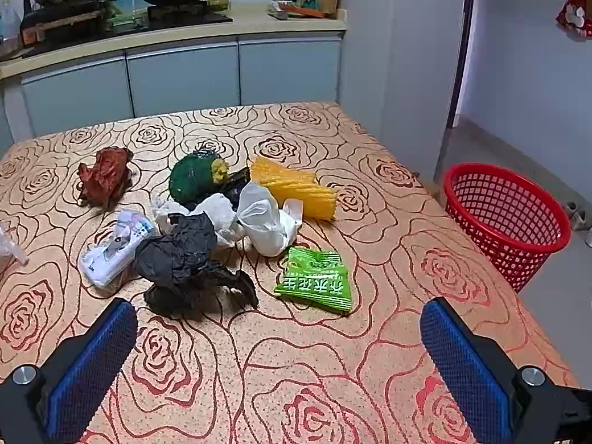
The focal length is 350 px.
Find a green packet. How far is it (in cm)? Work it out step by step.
Position in the image: (316, 278)
Endpoints: (286, 269), (350, 285)
Size in the image = √((350 - 286)² + (285 - 269)²) = 66 px
Physical size ≈ 5.2 cm
Depth = focal length × physical size / size in the image = 350 × 5.2 / 66 = 27.6 cm
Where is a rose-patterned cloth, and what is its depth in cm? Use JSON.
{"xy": [243, 429], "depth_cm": 19.1}
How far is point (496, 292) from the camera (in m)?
0.279
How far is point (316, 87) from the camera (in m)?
1.233
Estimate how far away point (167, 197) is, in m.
0.401
